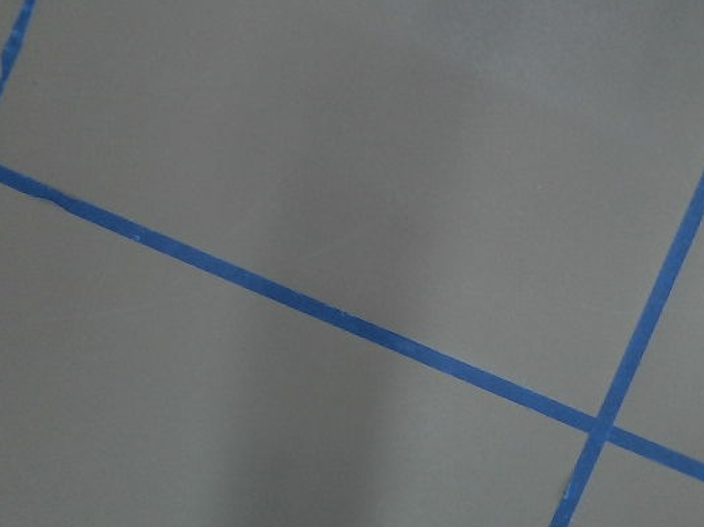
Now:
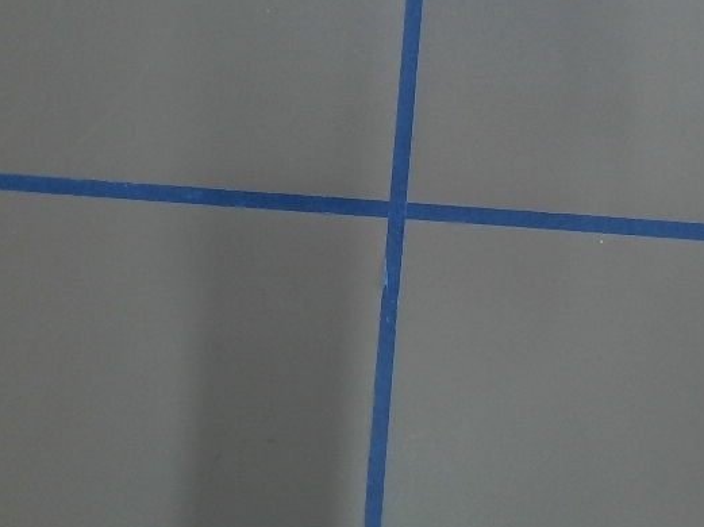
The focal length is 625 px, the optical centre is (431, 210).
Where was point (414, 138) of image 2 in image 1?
[641, 363]
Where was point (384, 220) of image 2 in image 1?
[584, 435]
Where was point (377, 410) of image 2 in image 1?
out of view
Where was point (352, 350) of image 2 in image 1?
out of view
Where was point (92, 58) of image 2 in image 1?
[348, 176]
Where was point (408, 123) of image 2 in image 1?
[640, 347]
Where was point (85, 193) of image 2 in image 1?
[300, 309]
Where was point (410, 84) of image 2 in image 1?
[655, 308]
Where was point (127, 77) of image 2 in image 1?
[377, 207]
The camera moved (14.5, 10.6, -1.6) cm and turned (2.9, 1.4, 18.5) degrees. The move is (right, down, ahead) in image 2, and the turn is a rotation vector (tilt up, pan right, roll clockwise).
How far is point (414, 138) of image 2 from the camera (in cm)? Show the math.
Same point in image 1: (641, 363)
Lens distortion: small
Without the rotation = (641, 363) rotated by (-2.9, -1.4, -18.5) degrees = (669, 322)
Parallax in x = 669 − 414 = 255 px
Pixels from centre = 669 − 431 = 238 px
Depth = (focal length × move right − pixels from centre × move ahead) ÷ parallax = (625 × 14.5 − 238 × (-1.6)) ÷ 255 = (9062.5 − (-380.8)) ÷ 255 = 9443.3 ÷ 255 = 37.0 cm
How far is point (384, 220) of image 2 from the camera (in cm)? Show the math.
Same point in image 1: (584, 435)
Lens distortion: small
Without the rotation = (584, 435) rotated by (-2.9, -1.4, -18.5) degrees = (640, 410)
Parallax in x = 640 − 384 = 256 px
Pixels from centre = 640 − 431 = 209 px
Depth = (focal length × move right − pixels from centre × move ahead) ÷ parallax = (625 × 14.5 − 209 × (-1.6)) ÷ 256 = (9062.5 − (-334.4)) ÷ 256 = 9396.9 ÷ 256 = 36.7 cm
